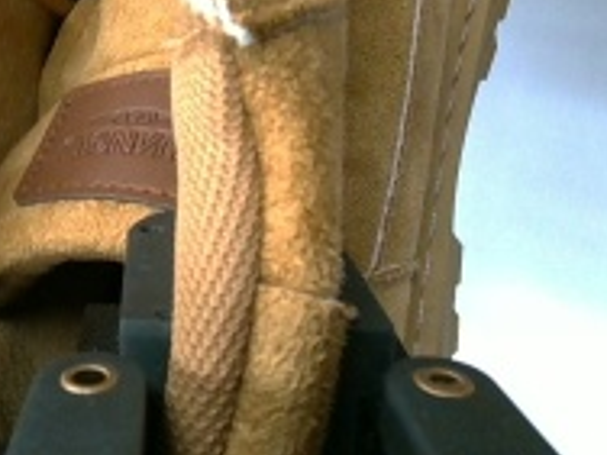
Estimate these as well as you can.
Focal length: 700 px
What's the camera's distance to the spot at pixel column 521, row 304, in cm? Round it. roughly 36 centimeters
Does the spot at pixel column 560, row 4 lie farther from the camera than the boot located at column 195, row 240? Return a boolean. true
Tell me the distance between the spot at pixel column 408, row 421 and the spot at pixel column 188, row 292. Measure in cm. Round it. roughly 3 centimeters
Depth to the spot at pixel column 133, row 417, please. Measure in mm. roughly 67 millimeters
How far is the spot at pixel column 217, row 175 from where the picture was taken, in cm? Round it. roughly 8 centimeters
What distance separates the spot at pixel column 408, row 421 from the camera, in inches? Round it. roughly 3 inches
